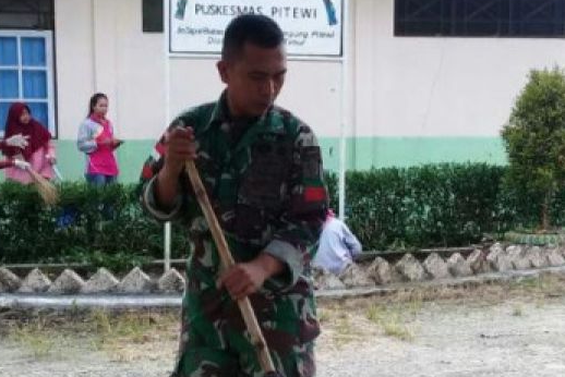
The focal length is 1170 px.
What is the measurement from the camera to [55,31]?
12.7 meters

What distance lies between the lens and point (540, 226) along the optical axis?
1160cm

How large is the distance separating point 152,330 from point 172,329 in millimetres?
145

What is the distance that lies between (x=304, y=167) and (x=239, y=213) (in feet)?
0.83

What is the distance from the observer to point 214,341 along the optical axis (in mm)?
3643

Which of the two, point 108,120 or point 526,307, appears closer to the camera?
point 526,307

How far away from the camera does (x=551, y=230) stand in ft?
37.2

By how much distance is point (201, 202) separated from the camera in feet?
11.6

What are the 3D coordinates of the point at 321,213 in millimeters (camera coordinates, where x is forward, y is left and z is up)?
(3737, -124, -79)

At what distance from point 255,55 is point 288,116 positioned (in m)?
0.28

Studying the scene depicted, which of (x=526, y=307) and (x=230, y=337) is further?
(x=526, y=307)

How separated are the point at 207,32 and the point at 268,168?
616 cm

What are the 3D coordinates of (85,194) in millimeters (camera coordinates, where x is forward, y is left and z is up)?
(10230, 1705, -56)

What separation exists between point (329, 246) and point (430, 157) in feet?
17.3

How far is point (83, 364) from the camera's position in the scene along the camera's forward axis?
284 inches

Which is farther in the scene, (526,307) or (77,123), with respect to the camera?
(77,123)

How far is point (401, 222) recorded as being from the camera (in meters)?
11.3

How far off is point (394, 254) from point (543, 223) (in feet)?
5.20

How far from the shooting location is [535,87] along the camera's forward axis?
1113 centimetres

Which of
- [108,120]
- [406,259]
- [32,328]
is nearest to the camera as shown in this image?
[32,328]

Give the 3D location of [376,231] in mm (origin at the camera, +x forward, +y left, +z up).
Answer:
(11244, -910, -416)

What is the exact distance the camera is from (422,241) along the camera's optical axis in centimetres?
1143

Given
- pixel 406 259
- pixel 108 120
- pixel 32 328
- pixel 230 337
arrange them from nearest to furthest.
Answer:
pixel 230 337
pixel 32 328
pixel 406 259
pixel 108 120
